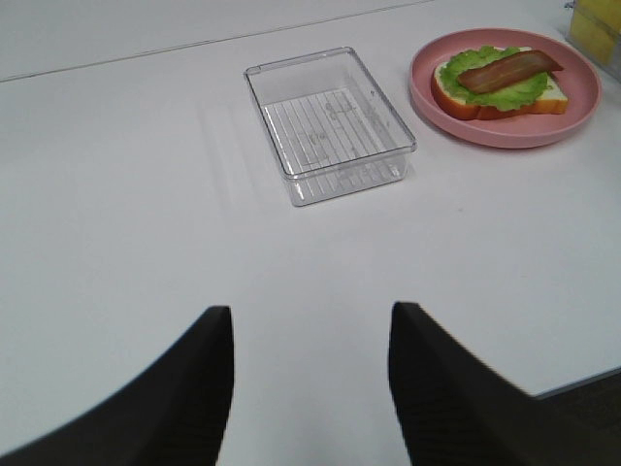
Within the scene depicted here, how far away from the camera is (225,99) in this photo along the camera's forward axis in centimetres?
59.8

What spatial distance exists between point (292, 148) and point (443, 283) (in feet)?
0.738

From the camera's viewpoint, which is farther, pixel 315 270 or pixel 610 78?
pixel 610 78

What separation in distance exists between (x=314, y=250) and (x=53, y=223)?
0.261m

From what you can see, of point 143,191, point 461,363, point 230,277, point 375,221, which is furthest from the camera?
point 143,191

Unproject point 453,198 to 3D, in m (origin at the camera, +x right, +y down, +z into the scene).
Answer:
(0.143, -0.013, 0.475)

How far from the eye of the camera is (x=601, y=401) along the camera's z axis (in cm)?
35.2

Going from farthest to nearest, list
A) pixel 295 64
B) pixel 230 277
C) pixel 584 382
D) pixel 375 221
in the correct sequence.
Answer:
pixel 295 64
pixel 375 221
pixel 230 277
pixel 584 382

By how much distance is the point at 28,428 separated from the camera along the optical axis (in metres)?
0.348

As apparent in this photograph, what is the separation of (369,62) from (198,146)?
0.843 ft

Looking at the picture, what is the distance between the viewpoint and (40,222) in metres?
0.478

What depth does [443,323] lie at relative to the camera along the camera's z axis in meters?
0.387

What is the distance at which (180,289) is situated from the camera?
1.377 feet

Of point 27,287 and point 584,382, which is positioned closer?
point 584,382

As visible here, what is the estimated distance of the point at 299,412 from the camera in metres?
0.347

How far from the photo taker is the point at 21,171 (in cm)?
52.8

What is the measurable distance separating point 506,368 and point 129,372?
28.7 centimetres

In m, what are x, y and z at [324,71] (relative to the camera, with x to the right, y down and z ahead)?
(0.019, -0.170, 0.581)

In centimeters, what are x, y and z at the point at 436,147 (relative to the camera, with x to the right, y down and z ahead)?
(13.9, -7.1, 52.5)

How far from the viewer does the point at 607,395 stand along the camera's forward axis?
354 mm

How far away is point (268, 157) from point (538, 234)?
0.918ft

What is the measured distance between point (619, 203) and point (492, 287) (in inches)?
6.59

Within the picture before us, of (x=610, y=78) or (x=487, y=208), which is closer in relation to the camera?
(x=487, y=208)
